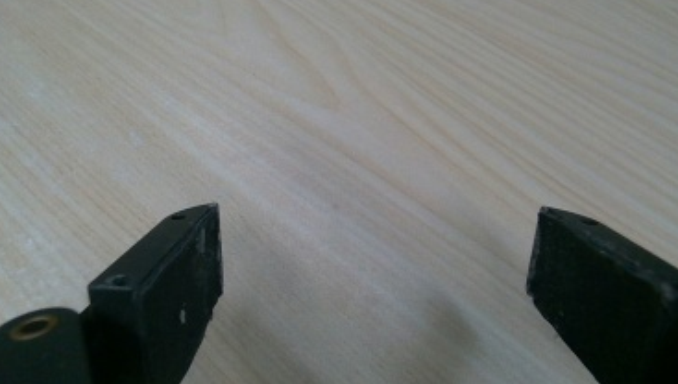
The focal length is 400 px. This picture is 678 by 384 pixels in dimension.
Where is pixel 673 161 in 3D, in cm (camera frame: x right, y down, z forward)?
(12.8, -1.2, 15.4)

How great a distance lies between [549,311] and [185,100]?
0.13 m

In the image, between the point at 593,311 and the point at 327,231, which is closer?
the point at 593,311

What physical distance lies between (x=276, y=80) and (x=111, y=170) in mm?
64

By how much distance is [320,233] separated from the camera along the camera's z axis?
0.402 feet

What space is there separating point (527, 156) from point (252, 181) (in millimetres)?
99

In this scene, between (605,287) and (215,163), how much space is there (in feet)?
0.35

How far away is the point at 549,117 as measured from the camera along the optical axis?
156 millimetres

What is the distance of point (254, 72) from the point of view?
0.487ft

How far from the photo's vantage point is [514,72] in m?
0.17

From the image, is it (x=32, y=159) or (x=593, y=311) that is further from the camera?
(x=32, y=159)

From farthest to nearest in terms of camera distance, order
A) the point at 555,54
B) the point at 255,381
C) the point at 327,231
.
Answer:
the point at 555,54, the point at 327,231, the point at 255,381

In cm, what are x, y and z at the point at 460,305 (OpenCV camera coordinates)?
(3.6, 3.3, 11.8)

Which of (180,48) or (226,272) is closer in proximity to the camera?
(226,272)

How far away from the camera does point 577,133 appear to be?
15.5 cm

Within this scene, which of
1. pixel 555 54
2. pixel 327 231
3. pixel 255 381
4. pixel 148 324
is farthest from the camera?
pixel 555 54

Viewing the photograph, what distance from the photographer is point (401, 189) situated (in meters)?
0.13

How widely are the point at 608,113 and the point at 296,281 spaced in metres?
0.14

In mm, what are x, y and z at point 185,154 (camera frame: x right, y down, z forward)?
(-50, -12, 129)

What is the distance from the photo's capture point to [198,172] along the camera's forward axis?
127 mm

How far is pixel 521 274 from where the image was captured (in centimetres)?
12.5

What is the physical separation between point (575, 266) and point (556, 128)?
9.2cm

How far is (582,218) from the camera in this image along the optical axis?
0.278 ft
